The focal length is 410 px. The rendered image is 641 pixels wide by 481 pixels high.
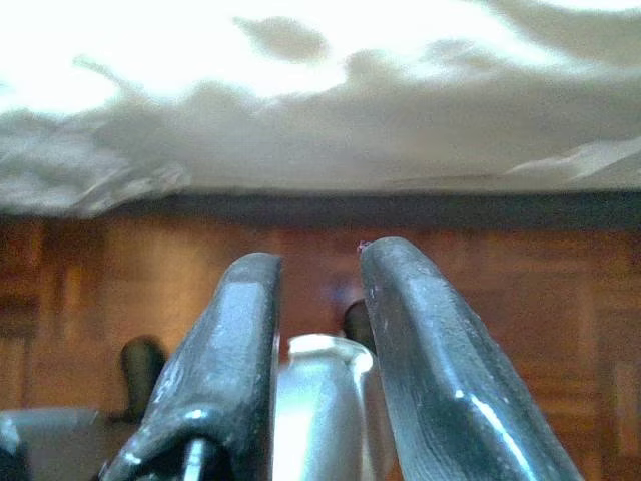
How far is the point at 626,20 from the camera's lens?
0.676 ft

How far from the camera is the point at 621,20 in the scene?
206 mm

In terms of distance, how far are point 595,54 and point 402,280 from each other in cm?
22.7

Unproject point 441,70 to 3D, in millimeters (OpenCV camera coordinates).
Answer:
(70, -96, 229)

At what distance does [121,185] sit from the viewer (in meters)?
0.37

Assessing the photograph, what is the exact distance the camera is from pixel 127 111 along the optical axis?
0.851 ft

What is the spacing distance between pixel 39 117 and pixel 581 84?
1.136ft

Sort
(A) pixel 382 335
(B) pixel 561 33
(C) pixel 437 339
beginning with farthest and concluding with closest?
(B) pixel 561 33 > (A) pixel 382 335 > (C) pixel 437 339

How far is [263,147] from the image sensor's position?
291 mm

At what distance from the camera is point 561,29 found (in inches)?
8.34

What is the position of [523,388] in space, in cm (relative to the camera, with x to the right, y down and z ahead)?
(3.0, 2.3, 5.9)

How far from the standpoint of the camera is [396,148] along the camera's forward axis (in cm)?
28.2

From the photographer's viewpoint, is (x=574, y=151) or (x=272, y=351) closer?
(x=272, y=351)

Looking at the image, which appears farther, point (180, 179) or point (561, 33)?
point (180, 179)

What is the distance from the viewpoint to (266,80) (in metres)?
0.24

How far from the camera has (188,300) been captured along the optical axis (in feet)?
2.27

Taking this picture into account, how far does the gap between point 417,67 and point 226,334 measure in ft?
0.70

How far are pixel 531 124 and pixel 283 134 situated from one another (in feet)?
0.54

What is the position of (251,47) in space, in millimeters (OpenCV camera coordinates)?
(-39, -110, 231)

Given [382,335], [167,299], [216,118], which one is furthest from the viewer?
[167,299]

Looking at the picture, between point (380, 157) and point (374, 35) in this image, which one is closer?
point (374, 35)

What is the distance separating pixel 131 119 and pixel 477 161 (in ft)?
0.84

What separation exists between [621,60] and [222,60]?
0.23 meters
